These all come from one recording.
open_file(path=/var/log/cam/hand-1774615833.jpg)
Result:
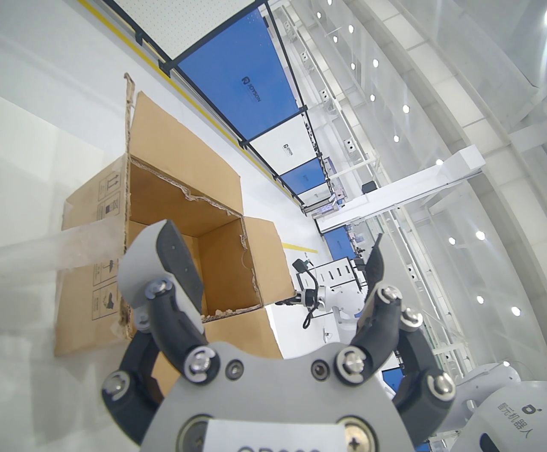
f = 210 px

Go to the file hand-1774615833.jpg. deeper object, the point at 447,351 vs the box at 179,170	the point at 447,351
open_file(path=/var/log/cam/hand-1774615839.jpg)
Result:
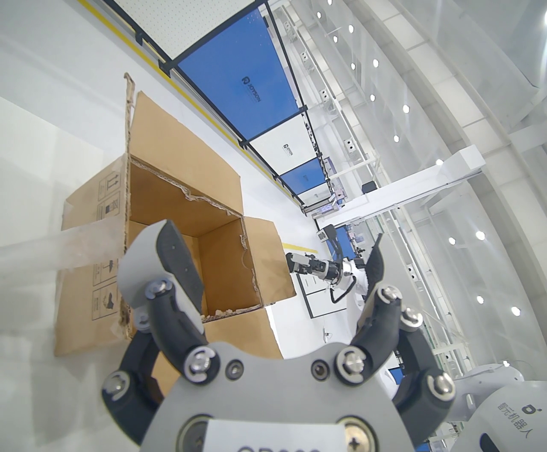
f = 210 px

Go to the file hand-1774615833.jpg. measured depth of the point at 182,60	1.83 meters
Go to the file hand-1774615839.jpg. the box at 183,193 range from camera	0.37 meters
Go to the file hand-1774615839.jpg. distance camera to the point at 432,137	5.13 meters
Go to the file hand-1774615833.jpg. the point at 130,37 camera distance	1.53 meters
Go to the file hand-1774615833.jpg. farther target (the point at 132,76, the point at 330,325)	the point at 330,325
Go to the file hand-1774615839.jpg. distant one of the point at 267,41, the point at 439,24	the point at 439,24
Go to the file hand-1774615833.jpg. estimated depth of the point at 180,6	1.47 meters
